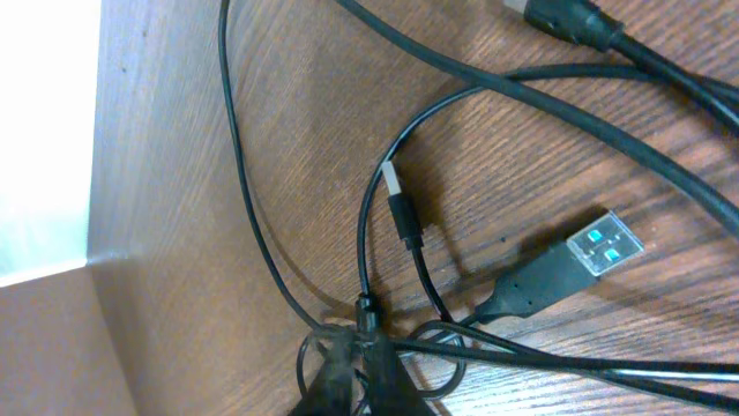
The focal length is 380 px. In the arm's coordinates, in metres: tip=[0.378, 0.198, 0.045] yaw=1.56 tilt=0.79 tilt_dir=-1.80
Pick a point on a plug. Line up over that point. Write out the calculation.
Plug: at (562, 272)
Spot straight below the gripper: (473, 278)
Offset right in the picture ≈ 0.030 m
Offset up in the picture ≈ 0.015 m
Picture right, in the arm's axes = (cos(yaw), sin(yaw)) = (cos(1.56), sin(1.56)) = (0.011, 1.000)
Picture up, in the arm's axes = (-sin(yaw), cos(yaw)) = (-1.000, 0.011)
Move = offset right · picture right + offset up · picture up = 0.030 · (0.011, 1.000) + 0.015 · (-1.000, 0.011) = (-0.015, 0.030) m
Target = tip + move = (0.378, 0.198) + (-0.015, 0.030) = (0.363, 0.228) m
Length of the move = √((-0.015)² + 0.030²) = 0.034 m
Lined up to begin with (within 0.02 m)? 0.034 ≥ 0.02, so no
